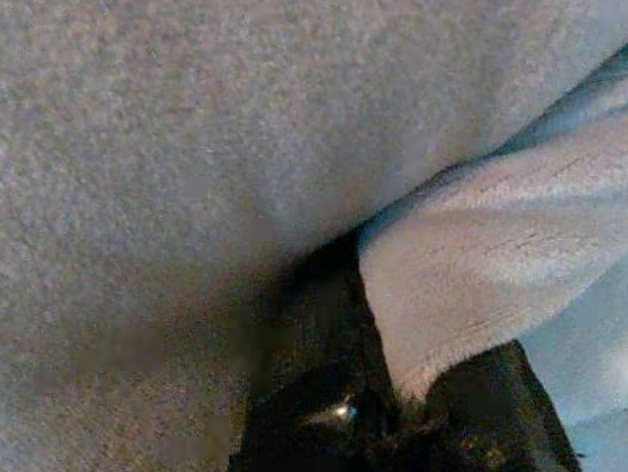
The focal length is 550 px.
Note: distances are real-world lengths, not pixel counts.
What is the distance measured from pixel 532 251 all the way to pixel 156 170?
0.04 meters

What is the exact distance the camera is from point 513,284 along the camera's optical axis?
0.06 m

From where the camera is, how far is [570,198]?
0.06 m

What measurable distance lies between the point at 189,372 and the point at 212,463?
0.045ft

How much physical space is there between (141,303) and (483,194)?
4.1cm

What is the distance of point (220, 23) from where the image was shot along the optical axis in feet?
0.16

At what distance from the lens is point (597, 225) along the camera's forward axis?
2.42 inches

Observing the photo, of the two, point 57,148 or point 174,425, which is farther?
point 174,425

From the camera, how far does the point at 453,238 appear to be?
0.209 feet

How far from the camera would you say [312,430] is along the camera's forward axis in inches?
2.28

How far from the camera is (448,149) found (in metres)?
0.06

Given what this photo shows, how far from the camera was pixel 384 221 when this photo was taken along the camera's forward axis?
0.07 meters

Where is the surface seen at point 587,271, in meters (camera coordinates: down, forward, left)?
(0.004, 0.061, -0.031)

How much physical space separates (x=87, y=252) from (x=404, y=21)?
3.8cm

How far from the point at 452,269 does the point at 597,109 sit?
2.6cm

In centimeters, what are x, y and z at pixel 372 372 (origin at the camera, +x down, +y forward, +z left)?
(1.5, 6.0, -0.6)

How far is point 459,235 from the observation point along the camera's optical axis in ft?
0.21

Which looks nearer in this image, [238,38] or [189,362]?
[238,38]

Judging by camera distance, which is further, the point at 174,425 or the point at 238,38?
the point at 174,425

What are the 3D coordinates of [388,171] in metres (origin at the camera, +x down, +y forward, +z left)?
(-0.007, 0.062, -0.009)

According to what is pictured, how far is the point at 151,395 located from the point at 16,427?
15 mm
